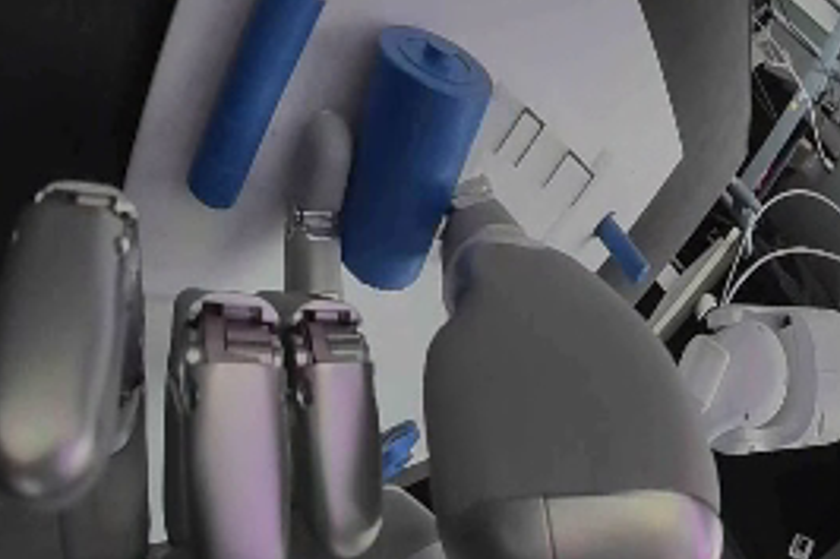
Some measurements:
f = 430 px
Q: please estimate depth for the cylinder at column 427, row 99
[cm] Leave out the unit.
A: 9.6
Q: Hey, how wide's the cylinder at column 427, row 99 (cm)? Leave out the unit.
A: 2.7
